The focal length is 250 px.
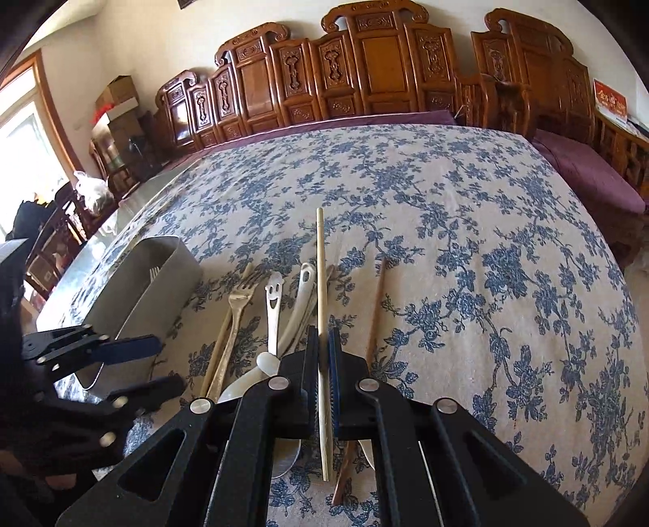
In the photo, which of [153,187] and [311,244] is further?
[153,187]

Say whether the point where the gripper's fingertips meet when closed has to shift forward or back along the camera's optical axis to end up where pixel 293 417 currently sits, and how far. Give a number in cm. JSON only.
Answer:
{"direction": "back", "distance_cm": 6.0}

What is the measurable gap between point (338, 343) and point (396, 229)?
0.183 metres

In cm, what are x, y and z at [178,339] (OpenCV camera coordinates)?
(-15.1, 6.9, 22.3)

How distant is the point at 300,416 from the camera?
0.229ft

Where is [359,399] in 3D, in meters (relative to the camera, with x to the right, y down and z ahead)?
(0.012, 0.042, 0.076)

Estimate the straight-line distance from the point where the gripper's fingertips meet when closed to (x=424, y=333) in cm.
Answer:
8.8

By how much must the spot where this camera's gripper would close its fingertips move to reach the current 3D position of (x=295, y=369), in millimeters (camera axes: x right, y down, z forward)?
(-12, 0, -39)

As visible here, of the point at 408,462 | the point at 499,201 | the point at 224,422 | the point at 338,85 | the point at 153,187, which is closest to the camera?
the point at 408,462

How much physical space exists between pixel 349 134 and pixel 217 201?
32.7 centimetres

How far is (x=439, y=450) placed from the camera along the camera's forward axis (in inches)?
2.11

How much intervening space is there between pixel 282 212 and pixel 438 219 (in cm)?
20.2

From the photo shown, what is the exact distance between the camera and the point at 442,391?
0.141 metres

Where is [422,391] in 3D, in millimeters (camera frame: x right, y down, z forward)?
(67, 79, 146)

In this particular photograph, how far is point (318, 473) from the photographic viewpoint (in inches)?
4.83

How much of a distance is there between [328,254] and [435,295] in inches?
4.46

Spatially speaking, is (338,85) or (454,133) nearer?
(454,133)

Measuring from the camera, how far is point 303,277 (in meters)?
0.234

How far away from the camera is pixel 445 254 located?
21.8 centimetres

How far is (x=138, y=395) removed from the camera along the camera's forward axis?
0.337ft

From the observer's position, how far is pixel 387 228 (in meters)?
0.261

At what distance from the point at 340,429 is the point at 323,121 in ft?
4.144

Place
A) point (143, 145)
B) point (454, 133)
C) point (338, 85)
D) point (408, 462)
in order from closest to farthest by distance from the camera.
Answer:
point (408, 462)
point (454, 133)
point (338, 85)
point (143, 145)

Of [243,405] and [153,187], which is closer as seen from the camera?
[243,405]

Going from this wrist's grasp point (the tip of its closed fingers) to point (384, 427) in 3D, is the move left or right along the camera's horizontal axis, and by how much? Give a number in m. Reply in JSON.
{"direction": "right", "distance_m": 0.016}

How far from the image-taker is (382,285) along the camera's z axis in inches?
8.35

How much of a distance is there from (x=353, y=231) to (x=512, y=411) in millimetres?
231
